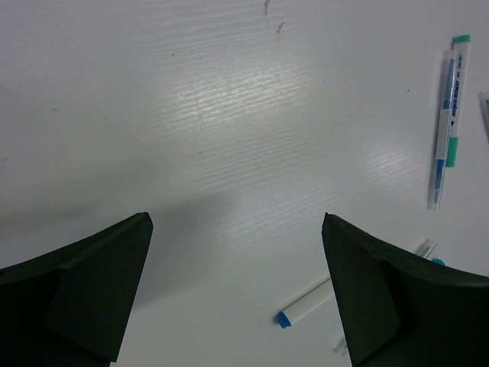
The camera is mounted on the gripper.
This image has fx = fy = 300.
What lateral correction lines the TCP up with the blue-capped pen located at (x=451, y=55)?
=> right: 20.0 cm
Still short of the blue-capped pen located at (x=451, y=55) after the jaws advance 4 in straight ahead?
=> yes
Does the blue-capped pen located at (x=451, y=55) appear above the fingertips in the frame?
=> yes
